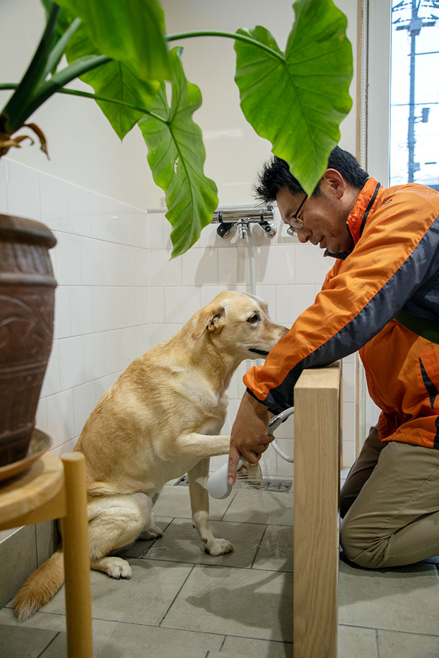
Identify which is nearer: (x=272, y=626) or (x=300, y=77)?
(x=300, y=77)

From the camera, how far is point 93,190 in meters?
2.25

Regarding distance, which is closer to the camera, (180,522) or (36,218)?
(36,218)

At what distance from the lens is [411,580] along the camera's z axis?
163cm

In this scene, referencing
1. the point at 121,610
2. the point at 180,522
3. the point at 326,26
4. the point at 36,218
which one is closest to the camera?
the point at 326,26

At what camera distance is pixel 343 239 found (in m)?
1.77

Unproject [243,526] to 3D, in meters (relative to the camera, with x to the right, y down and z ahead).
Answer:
(0.10, 0.82, 2.11)

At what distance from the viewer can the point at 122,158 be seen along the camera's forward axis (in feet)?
8.34

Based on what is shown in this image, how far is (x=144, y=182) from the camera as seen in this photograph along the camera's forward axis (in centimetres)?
280

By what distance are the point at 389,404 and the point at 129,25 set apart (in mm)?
1553

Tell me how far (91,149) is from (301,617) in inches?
77.0

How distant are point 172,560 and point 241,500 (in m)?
0.62

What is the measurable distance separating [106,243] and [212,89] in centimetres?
108

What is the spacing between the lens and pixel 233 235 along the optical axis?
2.71 meters

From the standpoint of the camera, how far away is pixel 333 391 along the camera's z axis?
40.3 inches

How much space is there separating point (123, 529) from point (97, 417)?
0.39 m

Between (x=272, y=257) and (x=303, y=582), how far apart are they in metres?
1.85

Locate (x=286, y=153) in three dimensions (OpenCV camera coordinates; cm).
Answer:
(12, -31, 89)

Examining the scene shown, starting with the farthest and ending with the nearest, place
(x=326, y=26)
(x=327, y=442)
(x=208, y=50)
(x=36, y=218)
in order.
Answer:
1. (x=208, y=50)
2. (x=36, y=218)
3. (x=327, y=442)
4. (x=326, y=26)

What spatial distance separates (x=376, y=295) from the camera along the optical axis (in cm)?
123

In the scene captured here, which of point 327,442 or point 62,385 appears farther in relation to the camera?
point 62,385

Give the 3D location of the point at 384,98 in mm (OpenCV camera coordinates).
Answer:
(861, -1206, 2648)

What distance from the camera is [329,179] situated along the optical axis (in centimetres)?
166
